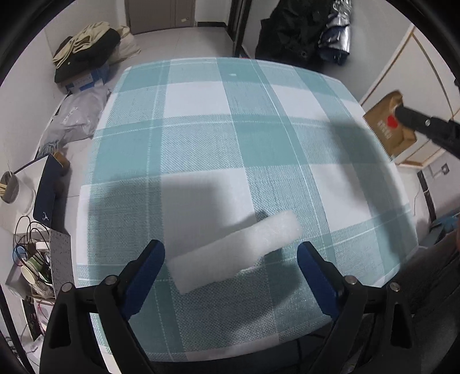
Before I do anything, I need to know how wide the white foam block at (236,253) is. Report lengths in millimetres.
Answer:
The physical width of the white foam block at (236,253) comes out to 22 millimetres.
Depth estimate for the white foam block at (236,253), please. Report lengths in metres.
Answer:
From where the picture was taken, the white foam block at (236,253) is about 0.097 metres away.
